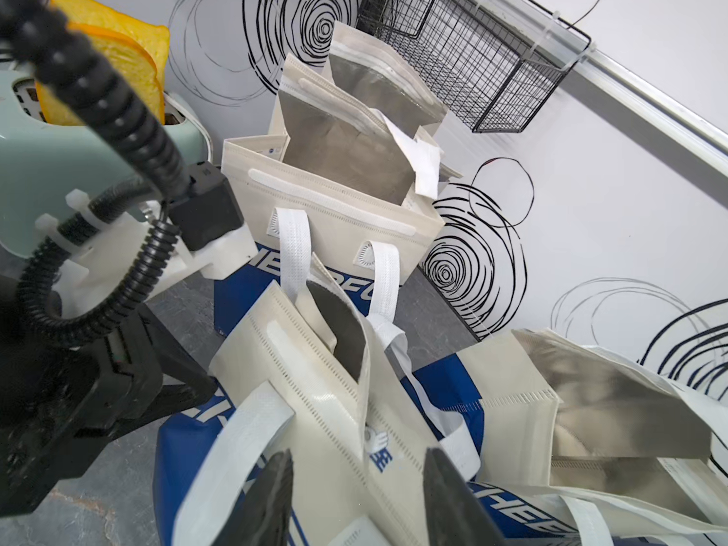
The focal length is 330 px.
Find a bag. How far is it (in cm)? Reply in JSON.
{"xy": [366, 67], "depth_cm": 43.8}
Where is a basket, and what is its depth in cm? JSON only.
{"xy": [490, 73], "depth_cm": 52.4}
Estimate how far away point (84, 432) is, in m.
0.133
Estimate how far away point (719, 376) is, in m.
0.446
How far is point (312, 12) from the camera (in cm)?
60.7
